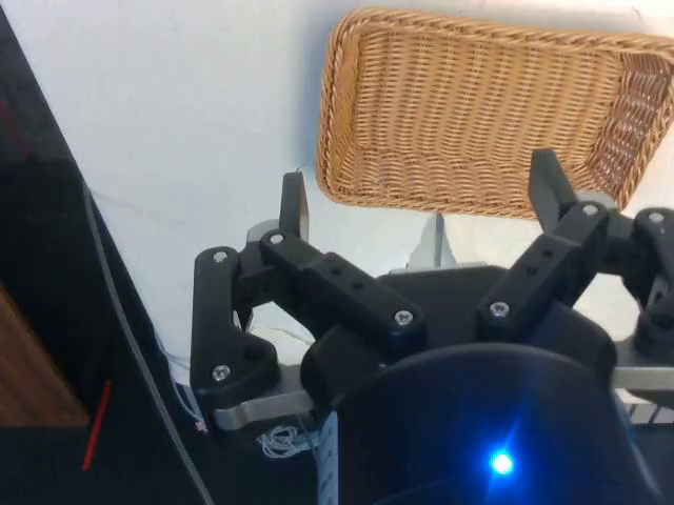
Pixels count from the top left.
Compute the norm of the vector from the surface at (147, 79) to the surface at (419, 219). (Unit: millimeters) Answer: 316 mm
depth of the surface at (147, 79)
(Unit: millimeters) Answer: 592 mm
Give me the direct distance from the surface at (65, 483) to the surface at (526, 65). (Unit: millimeters) Answer: 1536 mm
distance from camera to the surface at (65, 356)? (Unit: millimeters) Answer: 1816 mm
